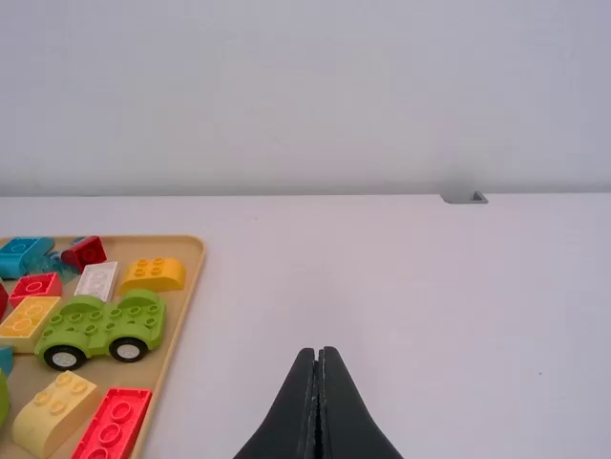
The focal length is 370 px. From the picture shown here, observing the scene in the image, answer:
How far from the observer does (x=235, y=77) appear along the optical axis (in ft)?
1.64

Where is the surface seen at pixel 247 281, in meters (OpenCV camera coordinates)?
(-0.071, 0.052, 0.400)

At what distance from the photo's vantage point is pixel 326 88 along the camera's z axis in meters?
0.51

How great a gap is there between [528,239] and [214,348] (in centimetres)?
39.9

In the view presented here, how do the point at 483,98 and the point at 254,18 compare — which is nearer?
the point at 254,18

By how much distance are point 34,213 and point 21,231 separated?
46 millimetres

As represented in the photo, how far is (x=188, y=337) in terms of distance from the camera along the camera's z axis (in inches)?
13.21

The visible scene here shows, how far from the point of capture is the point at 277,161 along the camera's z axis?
1.846 feet

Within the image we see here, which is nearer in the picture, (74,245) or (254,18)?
(74,245)

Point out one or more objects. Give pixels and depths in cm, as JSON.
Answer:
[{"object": "pale yellow block", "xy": [56, 416], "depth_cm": 25.0}, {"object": "arched yellow block", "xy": [155, 275], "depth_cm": 37.4}]

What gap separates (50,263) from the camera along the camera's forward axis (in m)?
0.39

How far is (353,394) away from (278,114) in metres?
0.50

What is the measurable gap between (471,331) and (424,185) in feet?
1.00

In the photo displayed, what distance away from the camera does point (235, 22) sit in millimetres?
466

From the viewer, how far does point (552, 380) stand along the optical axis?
0.30 m

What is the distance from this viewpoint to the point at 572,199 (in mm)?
562

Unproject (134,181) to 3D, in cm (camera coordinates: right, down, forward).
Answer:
(-27.5, -7.9, 56.7)
